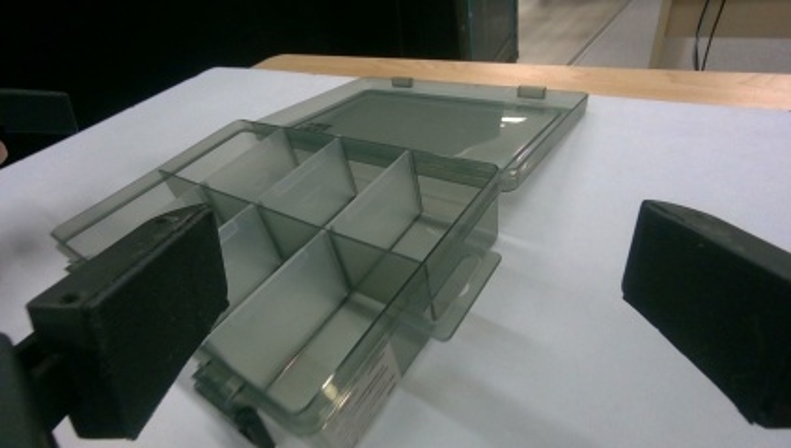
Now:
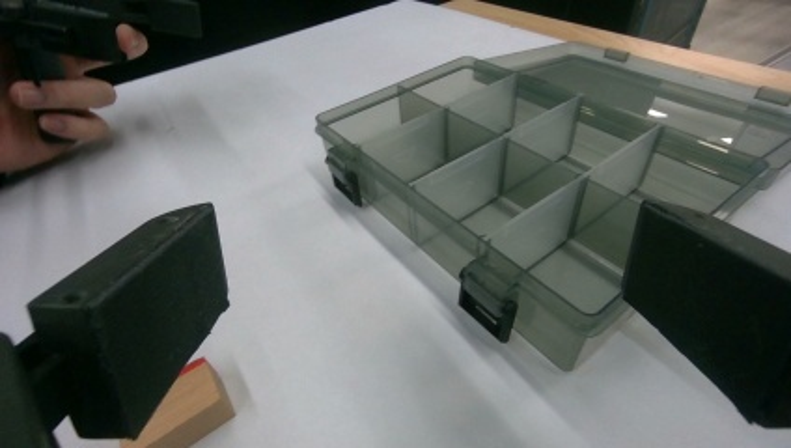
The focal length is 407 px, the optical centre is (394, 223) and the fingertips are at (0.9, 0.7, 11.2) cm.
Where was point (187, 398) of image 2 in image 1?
out of view
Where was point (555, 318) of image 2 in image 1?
[278, 422]
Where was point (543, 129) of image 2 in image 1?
[310, 179]
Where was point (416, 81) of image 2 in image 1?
[181, 160]
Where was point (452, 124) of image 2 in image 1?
[215, 199]
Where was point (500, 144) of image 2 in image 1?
[255, 212]
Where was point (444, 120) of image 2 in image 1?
[207, 197]
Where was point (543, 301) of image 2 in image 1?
[262, 405]
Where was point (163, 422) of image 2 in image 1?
out of view
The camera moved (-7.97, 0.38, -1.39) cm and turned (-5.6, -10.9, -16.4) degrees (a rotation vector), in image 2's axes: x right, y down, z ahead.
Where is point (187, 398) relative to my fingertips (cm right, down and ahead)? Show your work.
Same point in image 1: out of view, so can't triangulate
Estimated depth ≈ 15.3 cm
Right of the camera = (x - centre x) * depth / focal length = (187 - 394) * 15.3 / 407 = -7.8 cm
Down from the camera = (y - centre y) * depth / focal length = (398 - 223) * 15.3 / 407 = 6.6 cm
Offset = (right, down, depth) - fingertips = (-7.8, 6.6, 15.3) - (0.9, 0.7, 11.2) = (-8.7, 5.9, 4.1) cm
Is that point where the fingertips would close? no
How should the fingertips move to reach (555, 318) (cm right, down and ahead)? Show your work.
Same point in image 1: (278, 422)
Lens distortion: small
With the camera's turn undone = (278, 422) rotated by (5.6, 10.9, 16.4) degrees = (319, 341)
Shift in x = 319 - 555 = -236 px
Pixels from centre = 319 - 394 = -75 px
Depth = (focal length * move right - pixels from centre * move ahead) / shift = (407 * (-7.97) - (-75) * (-1.39)) / (-236) = (-3243.79 - 104.25) / (-236) = -3348.04 / (-236) = 14.2 cm
Right of the camera = (x - centre x) * depth / focal length = (555 - 394) * 14.2 / 407 = 5.6 cm
Down from the camera = (y - centre y) * depth / focal length = (318 - 223) * 14.2 / 407 = 3.3 cm
Offset = (right, down, depth) - fingertips = (5.6, 3.3, 14.2) - (0.9, 0.7, 11.2) = (4.7, 2.6, 3.0) cm
Is that point where the fingertips would close? no
